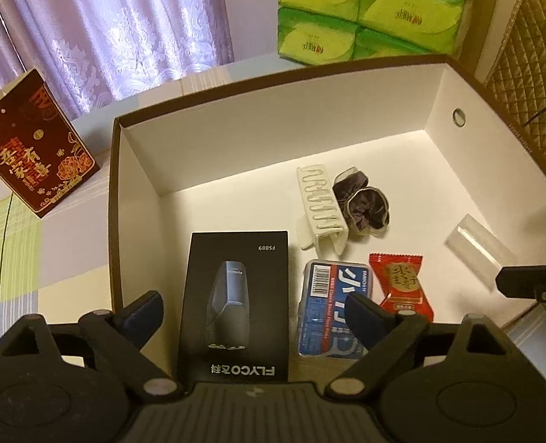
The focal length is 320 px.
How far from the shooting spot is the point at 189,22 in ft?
3.39

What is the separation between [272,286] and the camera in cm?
23.2

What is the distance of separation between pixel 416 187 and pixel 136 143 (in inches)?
11.38

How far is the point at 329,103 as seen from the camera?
293 mm

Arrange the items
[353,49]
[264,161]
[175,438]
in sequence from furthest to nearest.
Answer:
[353,49] > [264,161] > [175,438]

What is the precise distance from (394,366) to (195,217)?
27.6 centimetres

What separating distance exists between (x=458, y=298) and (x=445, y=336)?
0.22m

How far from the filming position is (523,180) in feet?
0.75

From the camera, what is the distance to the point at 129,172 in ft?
0.80

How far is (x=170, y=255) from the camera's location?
293 millimetres

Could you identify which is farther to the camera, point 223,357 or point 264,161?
point 264,161

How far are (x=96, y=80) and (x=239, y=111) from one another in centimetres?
114.8

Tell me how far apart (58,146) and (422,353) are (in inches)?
14.43

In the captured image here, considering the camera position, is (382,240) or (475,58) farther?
(475,58)

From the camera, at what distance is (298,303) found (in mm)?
267

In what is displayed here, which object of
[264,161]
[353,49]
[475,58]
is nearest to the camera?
[264,161]

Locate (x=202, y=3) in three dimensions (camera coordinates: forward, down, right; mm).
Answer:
(982, -830, -255)

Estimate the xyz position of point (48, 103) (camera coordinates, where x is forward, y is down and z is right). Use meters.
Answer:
(0.249, -0.121, -0.227)

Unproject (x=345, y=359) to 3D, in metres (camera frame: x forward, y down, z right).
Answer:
(0.213, 0.100, 0.054)

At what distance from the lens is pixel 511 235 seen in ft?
0.86

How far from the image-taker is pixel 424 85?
0.986 ft

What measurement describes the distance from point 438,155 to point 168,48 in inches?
45.22

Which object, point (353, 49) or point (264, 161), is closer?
point (264, 161)
